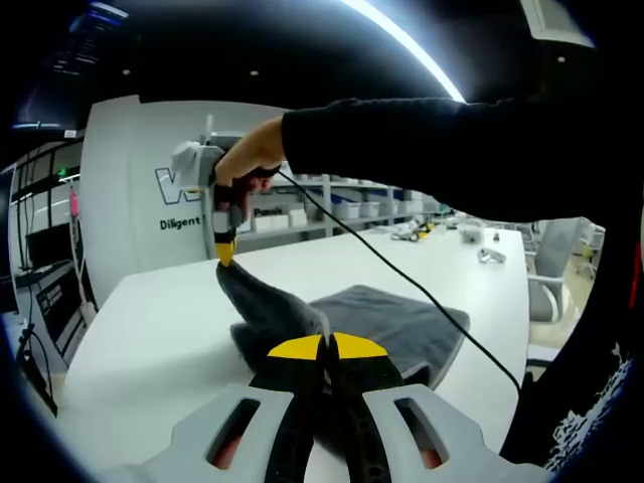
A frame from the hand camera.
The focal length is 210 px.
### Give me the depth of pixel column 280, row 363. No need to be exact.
8 centimeters

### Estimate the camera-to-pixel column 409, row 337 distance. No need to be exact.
32 centimeters

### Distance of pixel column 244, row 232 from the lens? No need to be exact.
237 centimeters

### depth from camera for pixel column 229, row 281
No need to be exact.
30 centimeters

